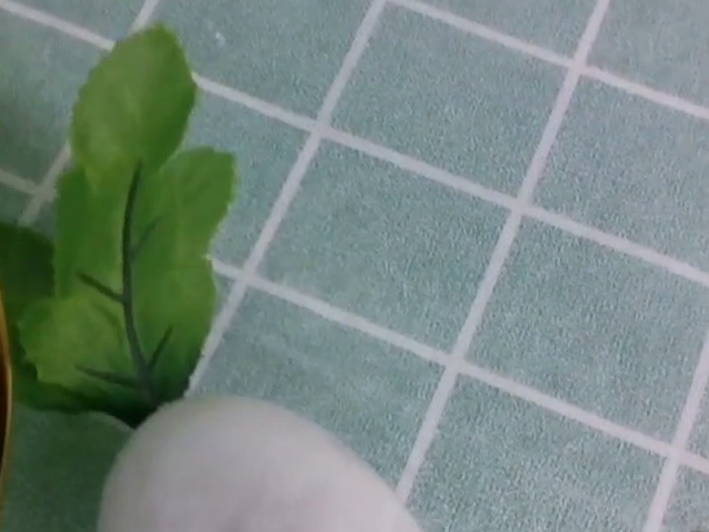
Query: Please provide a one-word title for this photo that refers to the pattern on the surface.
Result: Grid
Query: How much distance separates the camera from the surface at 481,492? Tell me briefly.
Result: Maybe 22.6 cm.
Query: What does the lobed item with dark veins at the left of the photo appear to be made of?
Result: Artificial material, possibly fabric or plastic
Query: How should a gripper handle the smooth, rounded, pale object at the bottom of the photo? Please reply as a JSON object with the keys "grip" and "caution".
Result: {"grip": "Close the jaws gently around the rounded body", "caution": "The smooth, curved surface may slip, so lift slowly"}
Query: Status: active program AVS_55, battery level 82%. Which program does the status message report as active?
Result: The active program is AVS_55.
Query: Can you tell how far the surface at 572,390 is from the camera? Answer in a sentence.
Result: The surface at 572,390 sits about 23.6 cm away.
